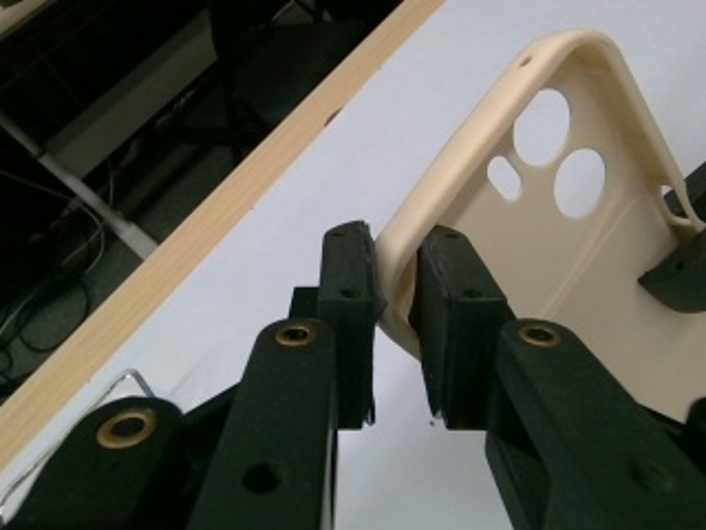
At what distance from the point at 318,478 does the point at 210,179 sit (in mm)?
1700

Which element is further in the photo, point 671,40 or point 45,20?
point 45,20

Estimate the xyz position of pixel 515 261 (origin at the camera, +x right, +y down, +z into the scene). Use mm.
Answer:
(47, -1, 139)

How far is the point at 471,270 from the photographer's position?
9.0cm

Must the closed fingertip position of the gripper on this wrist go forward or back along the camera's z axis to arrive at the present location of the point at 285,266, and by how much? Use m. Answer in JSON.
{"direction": "forward", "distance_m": 0.273}

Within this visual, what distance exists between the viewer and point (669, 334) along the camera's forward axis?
6.89 inches

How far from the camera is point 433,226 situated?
0.110 m

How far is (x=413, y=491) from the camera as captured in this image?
0.252m

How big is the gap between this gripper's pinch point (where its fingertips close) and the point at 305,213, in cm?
31.0

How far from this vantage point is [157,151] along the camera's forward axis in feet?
6.263

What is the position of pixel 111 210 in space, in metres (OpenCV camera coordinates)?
(-0.783, -0.175, 1.561)

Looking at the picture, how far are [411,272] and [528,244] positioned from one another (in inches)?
1.81

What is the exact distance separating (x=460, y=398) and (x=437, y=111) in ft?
1.243

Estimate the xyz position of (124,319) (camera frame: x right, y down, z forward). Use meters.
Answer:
(-0.213, 0.050, 0.448)

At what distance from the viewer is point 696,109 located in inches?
12.64

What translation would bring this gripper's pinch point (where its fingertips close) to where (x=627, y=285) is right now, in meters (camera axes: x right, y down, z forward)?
(0.083, 0.005, 0.052)

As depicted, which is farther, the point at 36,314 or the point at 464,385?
the point at 36,314

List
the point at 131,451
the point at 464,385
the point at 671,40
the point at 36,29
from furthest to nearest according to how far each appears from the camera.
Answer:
the point at 36,29, the point at 671,40, the point at 464,385, the point at 131,451

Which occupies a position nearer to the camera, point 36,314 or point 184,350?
point 184,350

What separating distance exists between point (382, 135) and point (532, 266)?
1.030ft

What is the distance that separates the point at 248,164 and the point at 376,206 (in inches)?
8.05

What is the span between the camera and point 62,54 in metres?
1.467

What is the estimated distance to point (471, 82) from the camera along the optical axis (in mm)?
430

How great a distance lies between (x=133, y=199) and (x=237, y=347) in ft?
5.281

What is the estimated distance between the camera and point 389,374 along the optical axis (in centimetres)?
29.7

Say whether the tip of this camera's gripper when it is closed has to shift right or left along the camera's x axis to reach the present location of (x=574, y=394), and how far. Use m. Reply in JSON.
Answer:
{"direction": "right", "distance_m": 0.017}

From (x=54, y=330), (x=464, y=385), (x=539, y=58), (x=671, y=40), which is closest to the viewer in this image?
(x=464, y=385)
